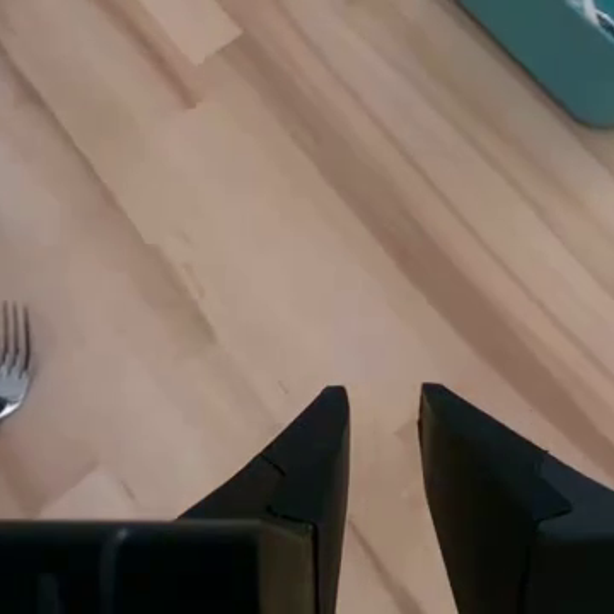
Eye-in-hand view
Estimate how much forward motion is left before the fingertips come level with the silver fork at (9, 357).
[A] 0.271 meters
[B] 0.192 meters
[B] 0.192 meters
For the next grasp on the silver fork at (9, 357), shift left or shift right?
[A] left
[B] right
[A] left
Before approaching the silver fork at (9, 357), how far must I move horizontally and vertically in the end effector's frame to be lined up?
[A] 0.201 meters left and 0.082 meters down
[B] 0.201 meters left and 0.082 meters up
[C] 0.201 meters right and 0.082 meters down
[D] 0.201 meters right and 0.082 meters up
[A] 0.201 meters left and 0.082 meters down
